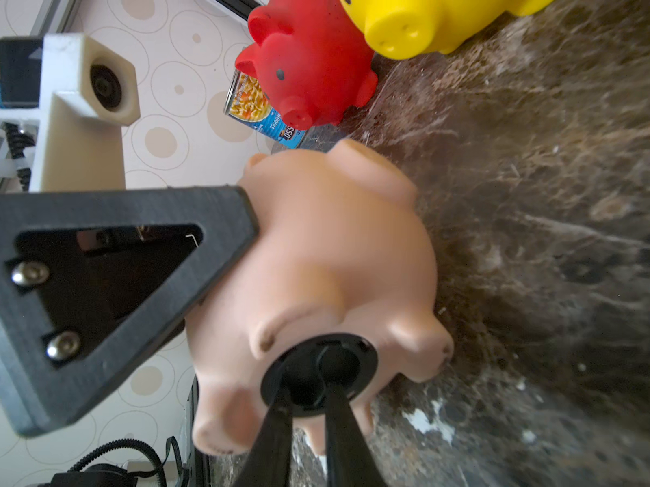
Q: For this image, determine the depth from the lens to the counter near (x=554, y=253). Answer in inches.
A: 3.8 in.
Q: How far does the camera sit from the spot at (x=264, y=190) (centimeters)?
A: 8.9 cm.
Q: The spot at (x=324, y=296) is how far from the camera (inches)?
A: 3.0 in.
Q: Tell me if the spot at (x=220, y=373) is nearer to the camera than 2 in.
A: Nope.
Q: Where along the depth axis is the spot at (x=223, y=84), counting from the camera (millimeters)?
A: 592 mm.
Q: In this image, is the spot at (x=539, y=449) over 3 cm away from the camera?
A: Yep.
